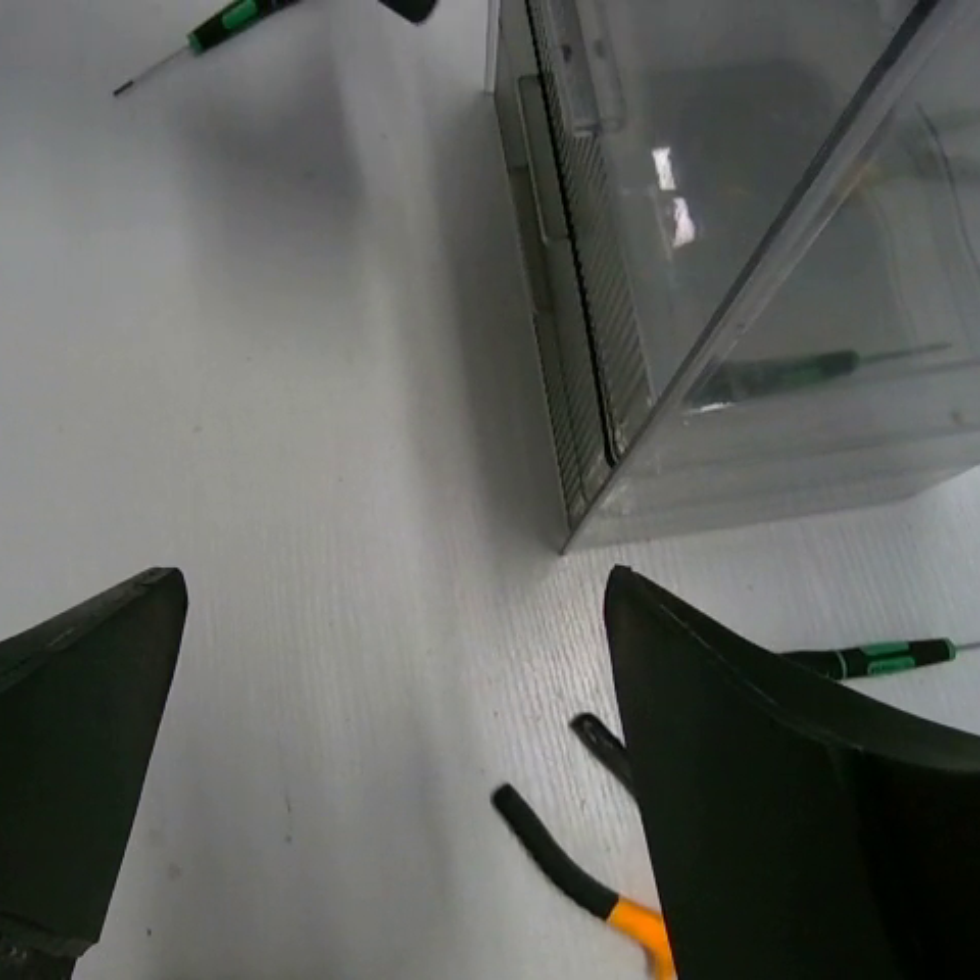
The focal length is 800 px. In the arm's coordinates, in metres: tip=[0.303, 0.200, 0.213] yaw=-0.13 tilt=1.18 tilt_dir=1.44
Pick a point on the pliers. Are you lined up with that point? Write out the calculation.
Pliers: pixel (642, 923)
Spot straight below the gripper: (413, 677)
Error right in the image ≈ 0.089 m
Error up in the image ≈ -0.092 m
Image right, in the arm's axes = (cos(yaw), sin(yaw)) = (cos(-0.13), sin(-0.13)) = (0.992, -0.130)
Image up, in the arm's axes = (-sin(yaw), cos(yaw)) = (0.130, 0.992)
Move = error right * image right + error up * image up = 0.089 * (0.992, -0.130) + (-0.092) * (0.130, 0.992) = (0.076, -0.103) m
Goal = tip + move = (0.303, 0.200) + (0.076, -0.103) = (0.379, 0.097) m
Distance to move = sqrt(0.076^2 + (-0.103)^2) = 0.128 m
Lined up (within 0.02 m)? 0.128 >= 0.02, so no
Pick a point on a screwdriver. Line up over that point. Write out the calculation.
Screwdriver: pixel (905, 654)
Spot straight below the gripper: (413, 677)
Error right in the image ≈ 0.204 m
Error up in the image ≈ 0.010 m
Image right, in the arm's axes = (cos(yaw), sin(yaw)) = (cos(-0.13), sin(-0.13)) = (0.992, -0.130)
Image up, in the arm's axes = (-sin(yaw), cos(yaw)) = (0.130, 0.992)
Move = error right * image right + error up * image up = 0.204 * (0.992, -0.130) + 0.010 * (0.130, 0.992) = (0.204, -0.017) m
Goal = tip + move = (0.303, 0.200) + (0.204, -0.017) = (0.507, 0.183) m
Distance to move = sqrt(0.204^2 + (-0.017)^2) = 0.205 m
Lined up to begin with (within 0.02 m)? 0.205 >= 0.02, so no
